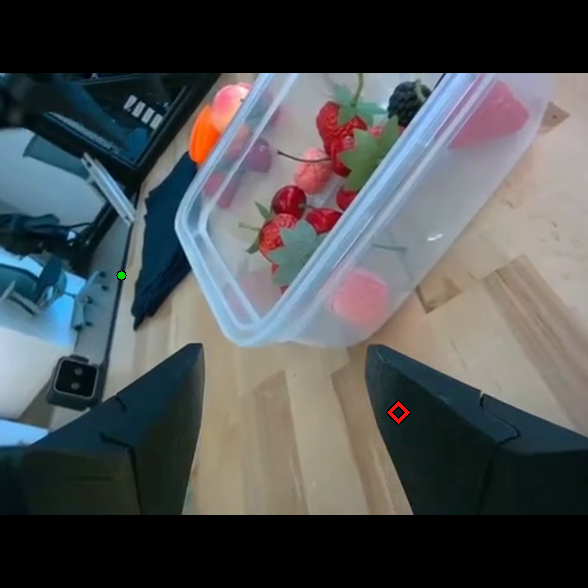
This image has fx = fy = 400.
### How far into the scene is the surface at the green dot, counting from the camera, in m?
The distance between the lens and the surface at the green dot is 0.591 meters.

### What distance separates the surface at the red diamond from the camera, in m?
The surface at the red diamond is at a depth of 0.091 meters.

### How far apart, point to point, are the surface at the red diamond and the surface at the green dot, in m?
The real-world distance between the surface at the red diamond and the surface at the green dot is approximately 0.579 meters.

